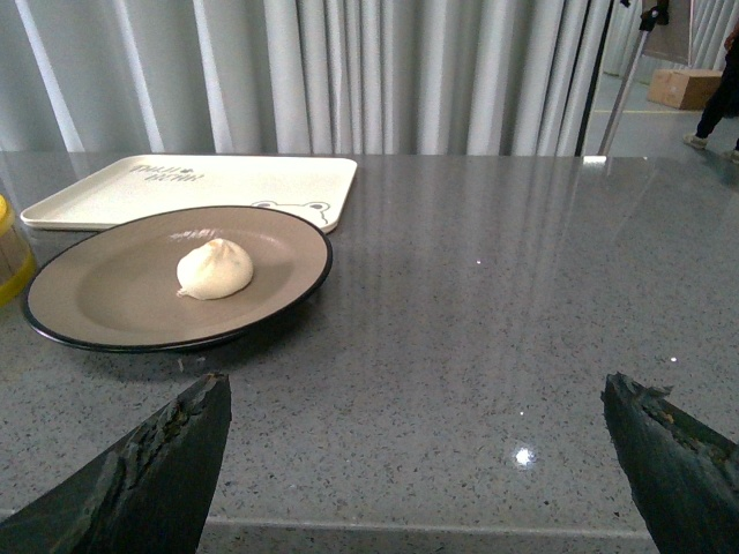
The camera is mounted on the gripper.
gripper lateral delta to the plate seen at (106, 297): 8.3 in to the left
viewer distance to the plate seen at (106, 297): 13.9 in
